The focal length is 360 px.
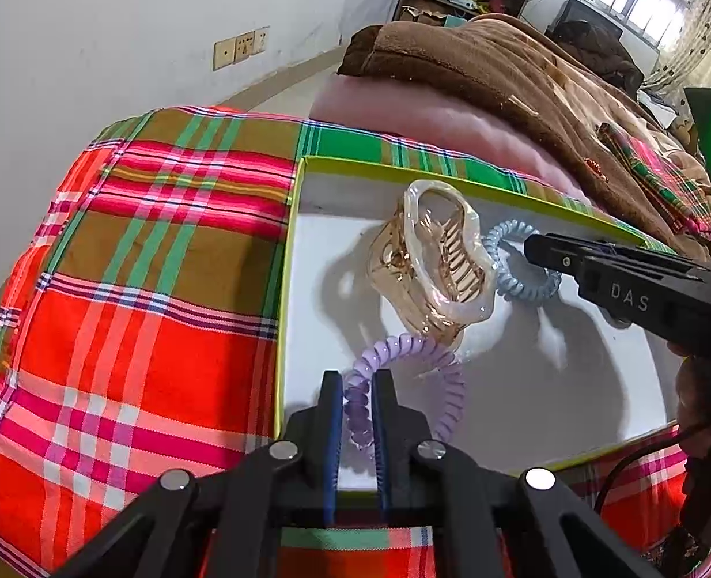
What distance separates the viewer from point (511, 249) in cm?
20.6

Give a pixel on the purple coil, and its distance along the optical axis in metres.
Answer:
[407, 383], 0.143 metres

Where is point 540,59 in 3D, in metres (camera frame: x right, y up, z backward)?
(0.393, 0.488, -0.560)

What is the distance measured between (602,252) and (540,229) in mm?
58

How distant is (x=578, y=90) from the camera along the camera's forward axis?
618mm

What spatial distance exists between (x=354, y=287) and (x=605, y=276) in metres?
0.115

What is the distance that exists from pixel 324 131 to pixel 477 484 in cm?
23.1

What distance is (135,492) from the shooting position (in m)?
0.094

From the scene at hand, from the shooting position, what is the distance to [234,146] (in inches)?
8.04

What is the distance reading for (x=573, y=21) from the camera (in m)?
1.365

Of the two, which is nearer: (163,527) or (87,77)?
(163,527)

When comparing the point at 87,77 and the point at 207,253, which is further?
the point at 87,77

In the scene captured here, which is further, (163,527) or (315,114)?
(315,114)

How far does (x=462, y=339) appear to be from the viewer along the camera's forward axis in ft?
0.541

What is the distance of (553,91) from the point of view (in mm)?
477

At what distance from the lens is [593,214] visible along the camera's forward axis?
0.267 meters

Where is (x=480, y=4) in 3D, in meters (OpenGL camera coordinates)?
(0.744, 1.684, -1.502)

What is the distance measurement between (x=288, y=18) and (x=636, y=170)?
3.752ft
